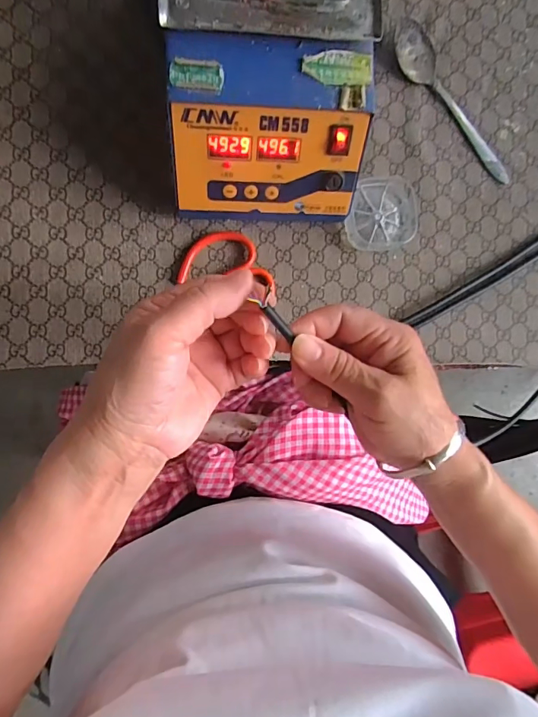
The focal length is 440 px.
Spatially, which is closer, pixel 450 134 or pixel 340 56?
pixel 340 56

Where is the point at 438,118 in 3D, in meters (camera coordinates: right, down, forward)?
(0.144, -0.203, 0.374)

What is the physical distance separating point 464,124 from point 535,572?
34.5 centimetres

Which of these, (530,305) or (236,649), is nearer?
(236,649)

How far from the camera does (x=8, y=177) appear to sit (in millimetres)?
341

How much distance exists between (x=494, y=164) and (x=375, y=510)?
0.316 meters

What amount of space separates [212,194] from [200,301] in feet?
0.499

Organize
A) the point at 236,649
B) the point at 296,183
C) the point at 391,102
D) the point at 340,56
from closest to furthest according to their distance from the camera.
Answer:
the point at 236,649
the point at 340,56
the point at 296,183
the point at 391,102

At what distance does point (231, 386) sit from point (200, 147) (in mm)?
166

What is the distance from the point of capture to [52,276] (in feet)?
1.134

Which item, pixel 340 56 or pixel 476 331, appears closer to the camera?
pixel 340 56

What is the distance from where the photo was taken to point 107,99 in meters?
0.347

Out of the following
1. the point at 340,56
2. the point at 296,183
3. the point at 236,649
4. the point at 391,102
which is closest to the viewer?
the point at 236,649

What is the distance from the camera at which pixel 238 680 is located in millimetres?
181

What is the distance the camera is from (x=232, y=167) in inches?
12.27

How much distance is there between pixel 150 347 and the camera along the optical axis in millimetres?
194

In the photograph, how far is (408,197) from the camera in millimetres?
374

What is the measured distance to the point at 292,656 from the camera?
222mm

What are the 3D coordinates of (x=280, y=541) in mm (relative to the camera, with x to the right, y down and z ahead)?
(7, 124, 299)

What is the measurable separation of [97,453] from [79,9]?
0.358 meters

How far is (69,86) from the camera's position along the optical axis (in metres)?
0.345

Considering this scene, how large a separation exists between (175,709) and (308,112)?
1.071ft

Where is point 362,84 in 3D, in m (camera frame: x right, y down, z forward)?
(0.061, -0.179, 0.288)
